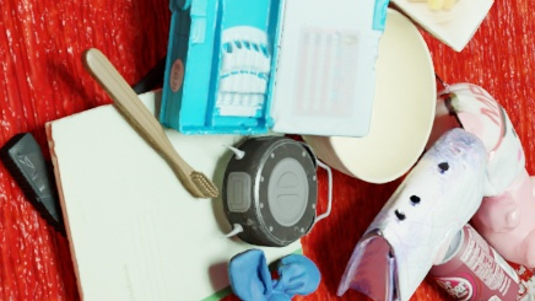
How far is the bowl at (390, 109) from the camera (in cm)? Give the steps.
Edge pixels: (418, 30), (327, 165)
Real span ≈ 14.4 cm
Span in the image = sqrt((418 - 327)^2 + (165 - 30)^2) = 163 px
Focal length ≈ 1130 px
Distance from the camera = focal length * real span / span in the image = 1130 * 14.4 / 163 = 99.8 cm
